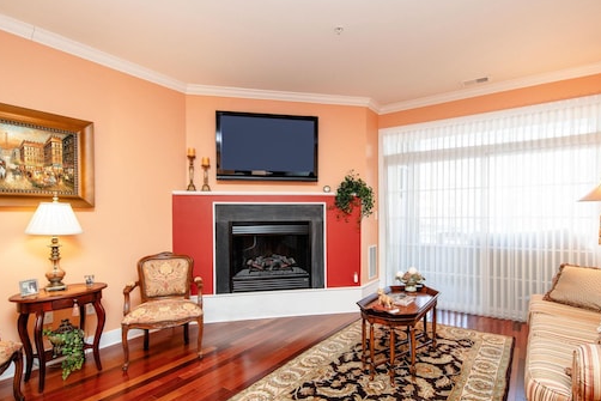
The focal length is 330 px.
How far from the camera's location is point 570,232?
341 cm

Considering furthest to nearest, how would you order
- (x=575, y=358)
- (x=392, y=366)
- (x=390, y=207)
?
1. (x=390, y=207)
2. (x=392, y=366)
3. (x=575, y=358)

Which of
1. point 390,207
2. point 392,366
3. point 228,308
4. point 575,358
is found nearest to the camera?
point 575,358

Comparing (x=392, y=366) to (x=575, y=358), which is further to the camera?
(x=392, y=366)

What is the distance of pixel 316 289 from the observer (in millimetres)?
4074

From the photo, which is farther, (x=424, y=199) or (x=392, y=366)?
(x=424, y=199)

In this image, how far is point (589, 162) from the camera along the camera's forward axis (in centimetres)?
336

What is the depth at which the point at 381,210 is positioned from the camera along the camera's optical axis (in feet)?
15.3

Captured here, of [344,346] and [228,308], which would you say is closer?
[344,346]

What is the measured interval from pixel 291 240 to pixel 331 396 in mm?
2317

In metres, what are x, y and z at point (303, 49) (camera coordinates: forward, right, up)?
(3.14, 0.04, 1.40)

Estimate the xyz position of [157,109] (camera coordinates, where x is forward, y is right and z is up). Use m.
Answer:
(3.72, -1.57, 0.99)

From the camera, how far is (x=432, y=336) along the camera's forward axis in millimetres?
3042

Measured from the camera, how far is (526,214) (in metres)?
3.66

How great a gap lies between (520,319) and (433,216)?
5.07ft

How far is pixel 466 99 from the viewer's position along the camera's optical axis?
13.5 ft

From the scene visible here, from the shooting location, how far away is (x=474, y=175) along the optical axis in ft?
13.1

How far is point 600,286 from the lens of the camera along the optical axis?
2.53 metres

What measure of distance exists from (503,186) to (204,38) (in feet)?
11.7

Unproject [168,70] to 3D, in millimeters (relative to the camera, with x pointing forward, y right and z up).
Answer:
(3614, -1399, 1374)

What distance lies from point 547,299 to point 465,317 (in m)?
1.17

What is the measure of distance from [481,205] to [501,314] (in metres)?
1.33

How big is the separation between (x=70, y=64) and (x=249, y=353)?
307cm
